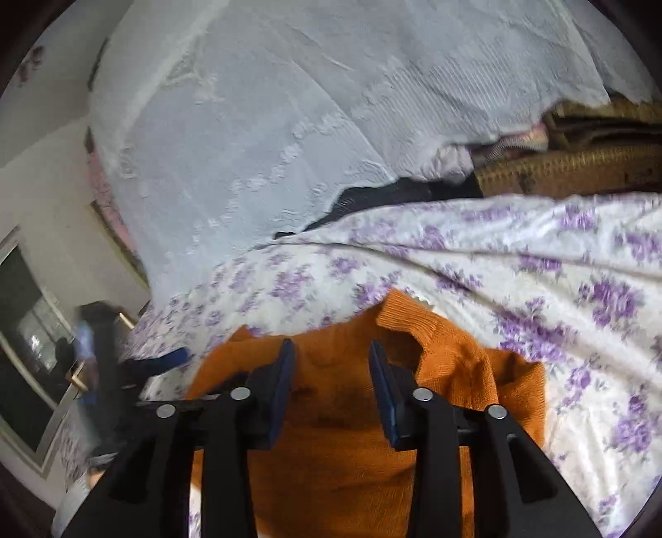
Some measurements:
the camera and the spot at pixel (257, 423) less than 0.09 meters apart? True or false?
true
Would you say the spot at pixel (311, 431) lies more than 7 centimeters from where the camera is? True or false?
true
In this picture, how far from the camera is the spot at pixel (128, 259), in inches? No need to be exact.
Close to 52 inches.
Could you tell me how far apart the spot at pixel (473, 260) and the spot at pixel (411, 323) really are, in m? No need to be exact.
approx 0.11 meters
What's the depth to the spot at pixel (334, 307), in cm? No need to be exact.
Maybe 30 centimeters.
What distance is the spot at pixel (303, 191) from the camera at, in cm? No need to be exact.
Approximately 53 centimeters.
